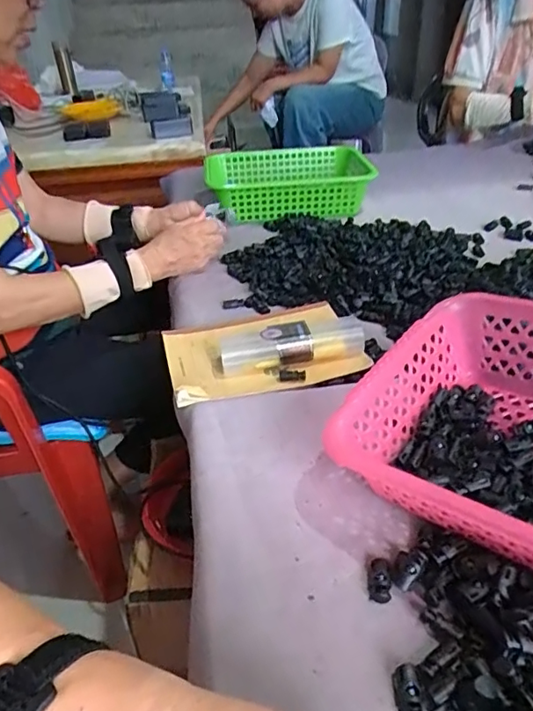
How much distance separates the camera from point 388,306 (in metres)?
0.657

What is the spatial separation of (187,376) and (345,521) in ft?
0.821

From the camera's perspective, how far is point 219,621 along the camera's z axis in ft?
1.122

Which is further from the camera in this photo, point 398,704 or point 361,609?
point 361,609

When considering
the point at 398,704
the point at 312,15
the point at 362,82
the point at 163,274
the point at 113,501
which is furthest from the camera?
the point at 362,82

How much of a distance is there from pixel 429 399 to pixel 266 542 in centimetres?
18.6

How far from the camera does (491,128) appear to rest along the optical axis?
1.346 metres

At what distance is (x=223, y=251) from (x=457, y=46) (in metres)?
0.877

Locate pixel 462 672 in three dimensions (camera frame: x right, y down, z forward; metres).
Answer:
(0.107, 0.174, 0.291)

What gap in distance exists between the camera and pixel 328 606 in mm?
347

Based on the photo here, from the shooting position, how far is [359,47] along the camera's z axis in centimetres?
211.3

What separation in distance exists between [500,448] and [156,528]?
1.290 feet

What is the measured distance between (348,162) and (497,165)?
37.6 cm

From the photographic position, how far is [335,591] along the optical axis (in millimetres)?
355

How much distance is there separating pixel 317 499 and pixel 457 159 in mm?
1075

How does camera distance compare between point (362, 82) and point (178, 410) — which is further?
point (362, 82)

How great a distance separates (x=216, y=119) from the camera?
2.331m

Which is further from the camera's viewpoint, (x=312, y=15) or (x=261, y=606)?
(x=312, y=15)

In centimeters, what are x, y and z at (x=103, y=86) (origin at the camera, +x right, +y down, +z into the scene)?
(-65.6, -108.1, 213.4)

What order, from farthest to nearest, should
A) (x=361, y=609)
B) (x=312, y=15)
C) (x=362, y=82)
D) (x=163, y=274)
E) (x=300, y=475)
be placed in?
(x=362, y=82) > (x=312, y=15) > (x=163, y=274) > (x=300, y=475) > (x=361, y=609)

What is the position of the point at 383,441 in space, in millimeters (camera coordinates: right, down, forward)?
(93, 68, 421)

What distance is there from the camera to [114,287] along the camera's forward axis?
726 millimetres

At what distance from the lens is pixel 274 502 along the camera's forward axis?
415 millimetres
